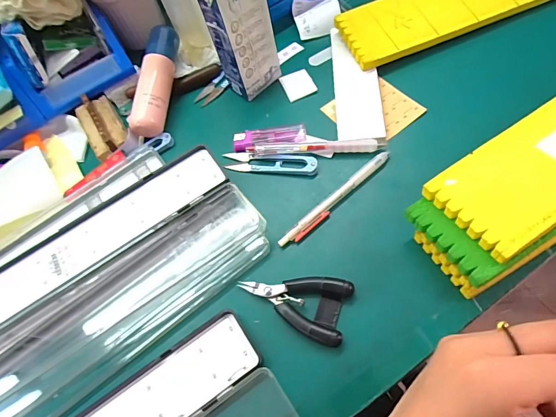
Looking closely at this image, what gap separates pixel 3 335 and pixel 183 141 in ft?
0.83

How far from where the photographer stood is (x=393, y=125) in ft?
1.26

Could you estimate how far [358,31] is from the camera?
42.0 cm

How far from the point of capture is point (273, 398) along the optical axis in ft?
0.92

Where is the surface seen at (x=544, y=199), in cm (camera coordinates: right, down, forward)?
(19.5, -0.6, 26.8)

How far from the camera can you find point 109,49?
44.2 centimetres

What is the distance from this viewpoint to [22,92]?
0.42 metres

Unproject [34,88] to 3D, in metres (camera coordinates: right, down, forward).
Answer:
(-0.285, -0.140, 0.428)

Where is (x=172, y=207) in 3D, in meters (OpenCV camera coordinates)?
(-0.102, -0.001, 0.352)

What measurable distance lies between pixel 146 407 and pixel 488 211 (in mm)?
304

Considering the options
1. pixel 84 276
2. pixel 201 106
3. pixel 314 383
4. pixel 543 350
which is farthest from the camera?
pixel 201 106

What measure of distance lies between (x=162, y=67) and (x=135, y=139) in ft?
0.29

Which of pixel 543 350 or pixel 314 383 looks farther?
pixel 314 383

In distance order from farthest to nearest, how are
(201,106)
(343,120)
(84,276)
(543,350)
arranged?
(201,106) → (343,120) → (84,276) → (543,350)

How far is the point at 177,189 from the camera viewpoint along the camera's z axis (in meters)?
0.36

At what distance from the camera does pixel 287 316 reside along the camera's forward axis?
12.13 inches

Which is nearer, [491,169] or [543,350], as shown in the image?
[543,350]

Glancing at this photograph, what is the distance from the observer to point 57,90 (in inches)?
17.28

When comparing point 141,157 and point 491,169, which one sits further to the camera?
point 141,157

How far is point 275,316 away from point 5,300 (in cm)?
25.0

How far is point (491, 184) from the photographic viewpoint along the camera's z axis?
0.924 ft

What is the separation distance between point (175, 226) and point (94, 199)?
119 mm

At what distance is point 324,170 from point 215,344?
0.640ft
